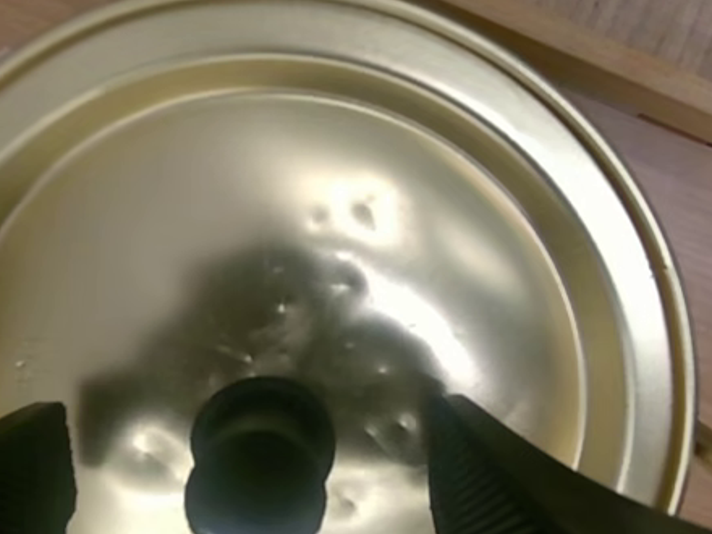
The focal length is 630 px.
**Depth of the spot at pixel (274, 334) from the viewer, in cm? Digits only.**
12.3

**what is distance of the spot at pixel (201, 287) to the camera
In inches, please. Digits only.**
4.8

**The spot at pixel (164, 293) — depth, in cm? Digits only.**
12.1

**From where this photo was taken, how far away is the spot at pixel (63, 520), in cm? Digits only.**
11.2

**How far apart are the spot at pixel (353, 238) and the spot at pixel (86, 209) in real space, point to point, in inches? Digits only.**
2.0

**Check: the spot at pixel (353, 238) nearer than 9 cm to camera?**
No

